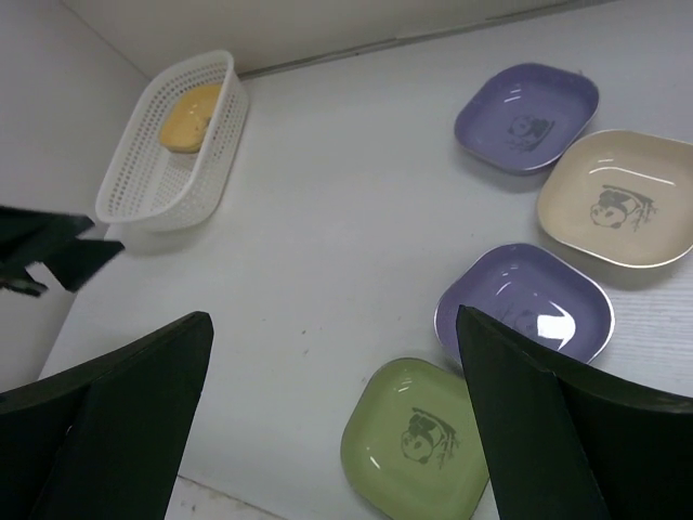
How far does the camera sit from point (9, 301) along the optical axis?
735 millimetres

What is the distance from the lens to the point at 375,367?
485 mm

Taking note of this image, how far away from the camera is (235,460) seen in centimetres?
51.4

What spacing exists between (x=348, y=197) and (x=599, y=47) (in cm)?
37.1

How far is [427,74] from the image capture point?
0.641m

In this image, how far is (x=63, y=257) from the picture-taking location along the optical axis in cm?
47.3

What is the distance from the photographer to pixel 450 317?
1.499 feet

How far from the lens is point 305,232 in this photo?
615 millimetres

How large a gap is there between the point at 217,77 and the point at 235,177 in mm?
238

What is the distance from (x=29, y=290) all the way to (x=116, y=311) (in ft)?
1.016

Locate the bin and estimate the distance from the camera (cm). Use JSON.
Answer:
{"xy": [162, 184], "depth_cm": 82.3}

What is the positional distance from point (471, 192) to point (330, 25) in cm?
41.7

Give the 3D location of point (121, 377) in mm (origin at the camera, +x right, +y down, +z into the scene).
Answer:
(-49, 25, 91)

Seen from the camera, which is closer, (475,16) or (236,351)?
(236,351)

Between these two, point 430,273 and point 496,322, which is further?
point 430,273

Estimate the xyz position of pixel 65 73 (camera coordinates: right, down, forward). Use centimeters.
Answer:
(-54.7, -36.7, 81.7)

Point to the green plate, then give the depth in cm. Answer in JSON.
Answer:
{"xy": [417, 439], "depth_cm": 42.9}

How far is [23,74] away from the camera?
0.755 m

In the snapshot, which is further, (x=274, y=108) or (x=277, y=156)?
(x=274, y=108)
